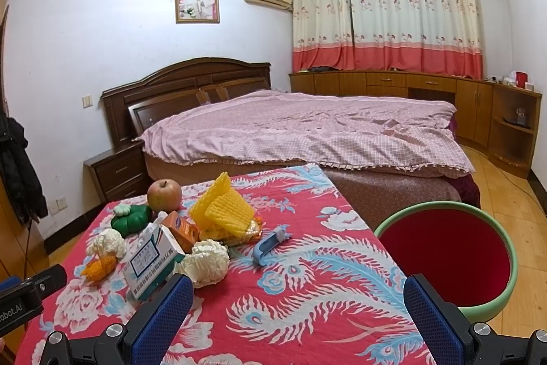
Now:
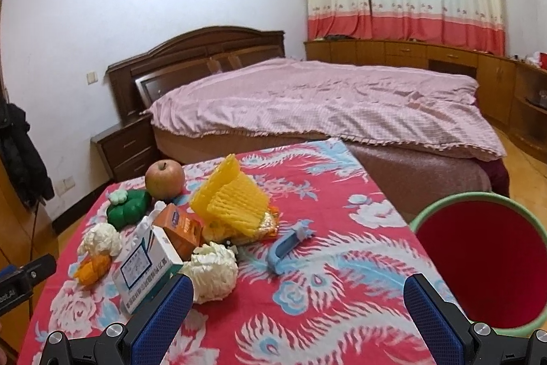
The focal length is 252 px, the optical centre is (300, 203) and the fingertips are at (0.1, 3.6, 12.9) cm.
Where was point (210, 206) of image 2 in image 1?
[207, 212]
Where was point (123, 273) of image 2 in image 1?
[132, 264]
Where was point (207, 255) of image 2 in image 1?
[205, 246]
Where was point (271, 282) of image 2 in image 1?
[255, 272]
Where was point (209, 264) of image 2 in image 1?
[207, 251]
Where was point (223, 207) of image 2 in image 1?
[218, 212]
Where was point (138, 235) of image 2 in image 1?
[144, 237]
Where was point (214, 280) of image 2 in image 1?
[210, 265]
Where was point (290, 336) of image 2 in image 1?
[270, 310]
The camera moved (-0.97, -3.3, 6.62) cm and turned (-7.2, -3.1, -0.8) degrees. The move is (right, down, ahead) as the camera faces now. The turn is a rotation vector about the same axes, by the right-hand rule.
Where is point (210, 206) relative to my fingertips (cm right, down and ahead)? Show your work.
Match in image 1: (207, 212)
Lens distortion: small
Corrected for the turn = (207, 212) rotated by (7.2, 3.1, 0.8) degrees = (222, 179)
Parallax in y = 179 - 206 = -27 px
Pixels from centre = 179 - 203 = -24 px
Depth = (focal length * move down - pixels from centre * move ahead) / parallax = (252 * (-3.3) - (-24) * 6.62) / (-27) = (-831.6 - (-158.88)) / (-27) = -672.72 / (-27) = 24.9 cm
Right of the camera ~ -9.4 cm
Down from the camera ~ 0.4 cm
From the fingertips = (right, down, depth) - fingertips = (-9.4, 0.4, 24.9) - (0.1, 3.6, 12.9) = (-9.5, -3.2, 12.0) cm
Between the fingers? no
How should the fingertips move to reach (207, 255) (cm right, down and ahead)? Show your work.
Match in image 1: (205, 246)
Lens distortion: small
Corrected for the turn = (205, 246) rotated by (7.2, 3.1, 0.8) degrees = (221, 212)
Parallax in y = 212 - 255 = -43 px
Pixels from centre = 212 - 203 = 9 px
Depth = (focal length * move down - pixels from centre * move ahead) / parallax = (252 * (-3.3) - 9 * 6.62) / (-43) = (-831.6 - 59.58) / (-43) = -891.18 / (-43) = 20.7 cm
Right of the camera ~ -8.3 cm
Down from the camera ~ 4.6 cm
From the fingertips = (right, down, depth) - fingertips = (-8.3, 4.6, 20.7) - (0.1, 3.6, 12.9) = (-8.4, 1.0, 7.8) cm
Between the fingers? no
